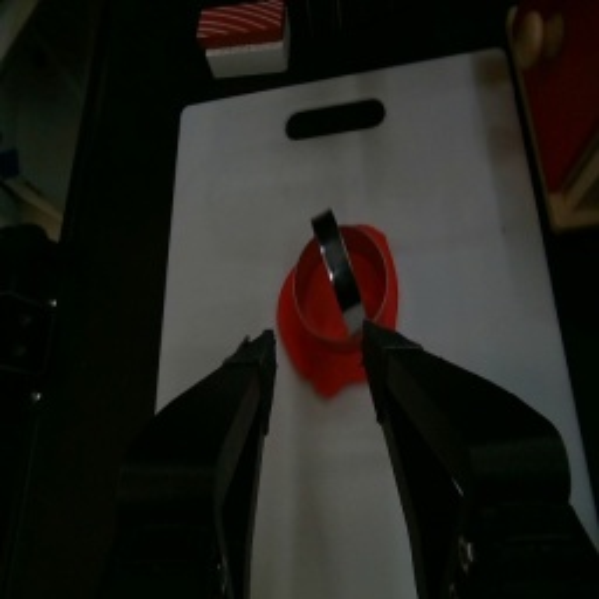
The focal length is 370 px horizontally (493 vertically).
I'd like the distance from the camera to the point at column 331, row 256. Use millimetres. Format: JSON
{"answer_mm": 187}

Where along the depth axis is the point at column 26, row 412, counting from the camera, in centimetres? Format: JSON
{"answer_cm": 27.9}

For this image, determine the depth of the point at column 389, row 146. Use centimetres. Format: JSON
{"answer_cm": 28.6}

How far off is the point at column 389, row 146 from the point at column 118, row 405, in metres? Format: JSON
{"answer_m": 0.254}

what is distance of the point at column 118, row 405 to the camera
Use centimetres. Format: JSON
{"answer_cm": 26.9}

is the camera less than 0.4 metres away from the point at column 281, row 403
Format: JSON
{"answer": true}

